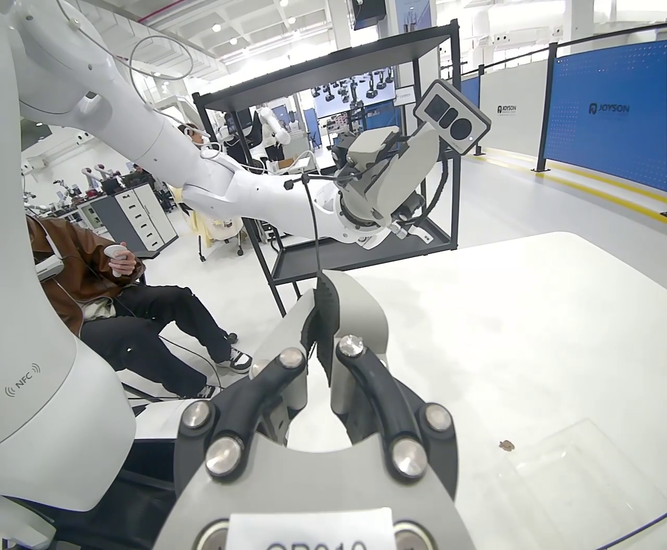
[request] In this picture, how far from the camera is the white label at x=312, y=532 in metres? Use a full sentence.
[reply] In this image, the depth of the white label at x=312, y=532 is roughly 0.04 meters.
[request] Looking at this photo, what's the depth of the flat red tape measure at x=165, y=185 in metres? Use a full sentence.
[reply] I don't see a flat red tape measure.
[request] ok so the spot at pixel x=493, y=98 and the spot at pixel x=344, y=414, which one is further away from the camera in this shot
Use a full sentence.
[reply] In terms of distance to the camera, between the spot at pixel x=493, y=98 and the spot at pixel x=344, y=414 the larger belongs to the spot at pixel x=493, y=98.
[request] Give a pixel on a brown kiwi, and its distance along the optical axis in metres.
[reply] This image doesn't seem to have a brown kiwi in it.
[request] What is the distance between the camera and the spot at pixel x=93, y=111 in metres? Use a full sentence.
[reply] In camera coordinates, the spot at pixel x=93, y=111 has a depth of 0.32 meters.
